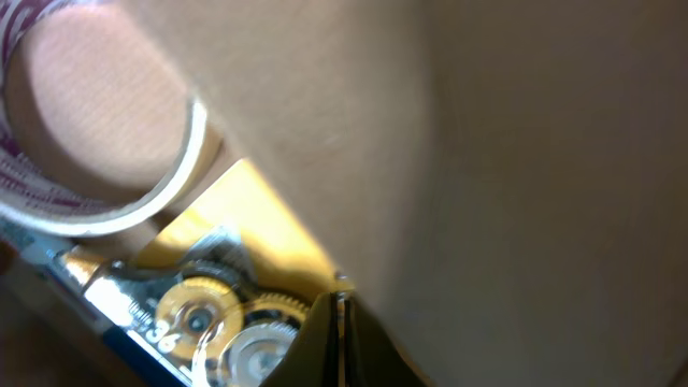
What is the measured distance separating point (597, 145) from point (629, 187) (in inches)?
1.06

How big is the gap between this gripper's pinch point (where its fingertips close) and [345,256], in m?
0.058

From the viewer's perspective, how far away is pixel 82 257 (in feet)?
0.461

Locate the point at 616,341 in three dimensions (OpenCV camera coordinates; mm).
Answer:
(147, 80, 184)

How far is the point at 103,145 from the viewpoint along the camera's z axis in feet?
0.457

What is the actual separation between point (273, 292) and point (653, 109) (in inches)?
7.22

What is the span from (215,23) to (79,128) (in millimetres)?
69

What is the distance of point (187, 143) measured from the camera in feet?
0.457

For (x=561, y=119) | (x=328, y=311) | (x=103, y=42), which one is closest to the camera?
(x=328, y=311)

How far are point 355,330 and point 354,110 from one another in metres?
0.102

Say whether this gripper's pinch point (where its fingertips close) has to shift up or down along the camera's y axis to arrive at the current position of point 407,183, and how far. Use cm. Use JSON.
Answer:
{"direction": "up", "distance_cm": 3.9}

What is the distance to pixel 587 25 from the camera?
0.144 metres

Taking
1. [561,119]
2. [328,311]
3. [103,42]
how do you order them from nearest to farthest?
1. [328,311]
2. [103,42]
3. [561,119]

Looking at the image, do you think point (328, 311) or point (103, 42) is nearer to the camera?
point (328, 311)

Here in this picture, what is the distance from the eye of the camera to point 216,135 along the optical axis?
148mm

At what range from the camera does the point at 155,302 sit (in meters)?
0.135

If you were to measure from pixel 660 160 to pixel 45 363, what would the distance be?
0.956ft

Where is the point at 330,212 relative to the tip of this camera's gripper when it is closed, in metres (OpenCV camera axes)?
(-0.004, -0.026, 0.056)

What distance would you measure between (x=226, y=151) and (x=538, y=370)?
194 mm

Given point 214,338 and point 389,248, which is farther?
point 389,248

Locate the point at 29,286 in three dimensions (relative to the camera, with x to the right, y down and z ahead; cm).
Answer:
(-13.2, 4.0, 14.7)

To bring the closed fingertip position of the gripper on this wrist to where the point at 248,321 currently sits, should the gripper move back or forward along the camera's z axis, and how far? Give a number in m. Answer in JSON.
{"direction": "forward", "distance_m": 0.040}

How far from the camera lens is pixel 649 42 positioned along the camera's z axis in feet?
0.478

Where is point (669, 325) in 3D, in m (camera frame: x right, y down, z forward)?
(0.169, 0.069, 0.178)

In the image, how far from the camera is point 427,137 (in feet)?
0.513

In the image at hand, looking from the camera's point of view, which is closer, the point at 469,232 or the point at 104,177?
the point at 104,177

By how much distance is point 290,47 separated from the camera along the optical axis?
0.475ft
